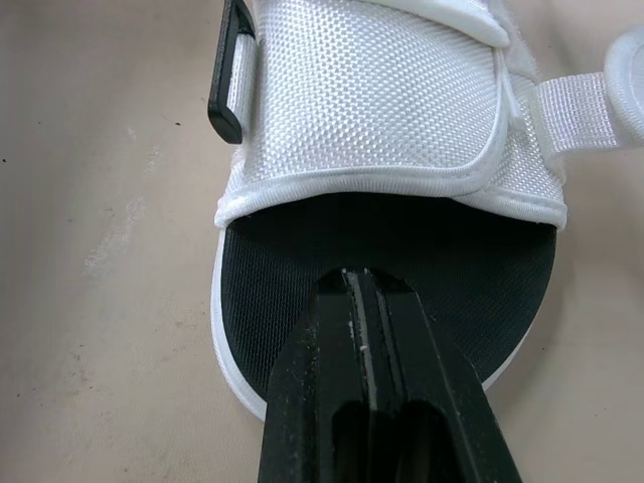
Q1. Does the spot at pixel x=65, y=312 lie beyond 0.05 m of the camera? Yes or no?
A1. Yes.

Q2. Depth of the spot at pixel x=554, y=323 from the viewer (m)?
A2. 0.122

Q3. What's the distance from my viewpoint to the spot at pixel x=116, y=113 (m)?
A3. 0.145

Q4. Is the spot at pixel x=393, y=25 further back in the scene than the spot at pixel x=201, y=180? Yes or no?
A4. No.

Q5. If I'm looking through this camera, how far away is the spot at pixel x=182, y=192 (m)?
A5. 0.134

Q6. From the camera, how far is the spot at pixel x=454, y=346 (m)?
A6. 0.065

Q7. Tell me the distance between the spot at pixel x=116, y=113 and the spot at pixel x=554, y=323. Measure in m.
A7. 0.170

